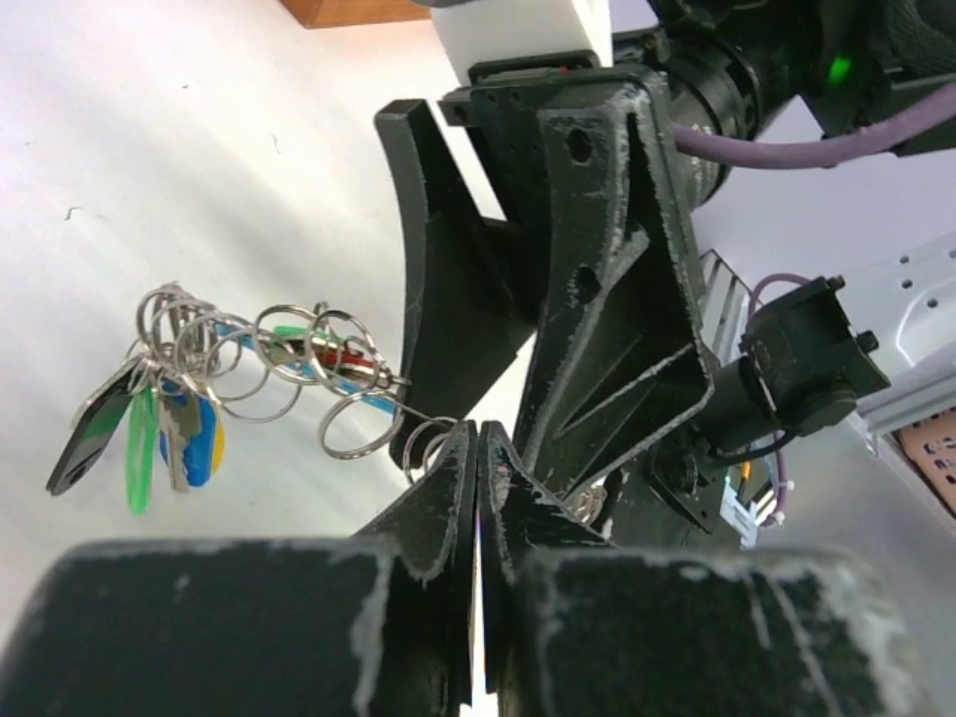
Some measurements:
how far left or right do the fingers have to go to be in line with the green tag at (144, 414)
Give it in meters. Round it. Left 0.10 m.
Tell me the distance between the camera and the green tag at (144, 414). Give it in meters. Round it. 0.18 m.
